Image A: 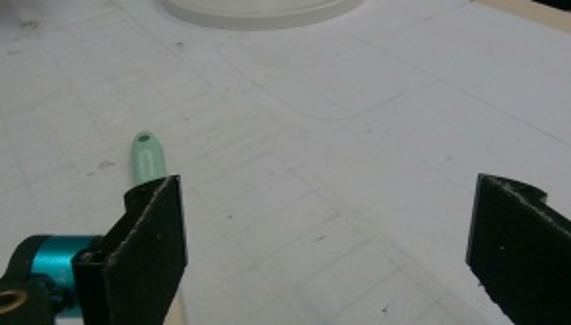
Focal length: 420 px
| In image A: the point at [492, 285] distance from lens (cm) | 9.4 |
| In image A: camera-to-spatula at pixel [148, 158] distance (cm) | 22.9 |
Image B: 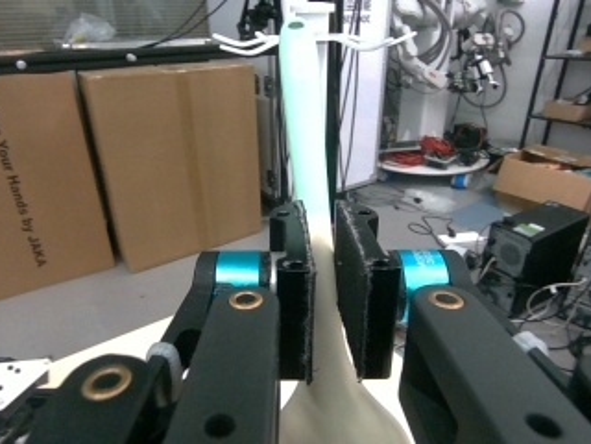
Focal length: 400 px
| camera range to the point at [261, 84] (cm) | 202.4 |
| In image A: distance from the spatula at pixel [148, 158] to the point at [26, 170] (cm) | 7.0 |
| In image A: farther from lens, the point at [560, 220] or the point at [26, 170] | point at [26, 170] |
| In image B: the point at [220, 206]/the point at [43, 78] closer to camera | point at [43, 78] |
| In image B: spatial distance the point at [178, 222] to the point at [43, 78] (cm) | 78.3 |
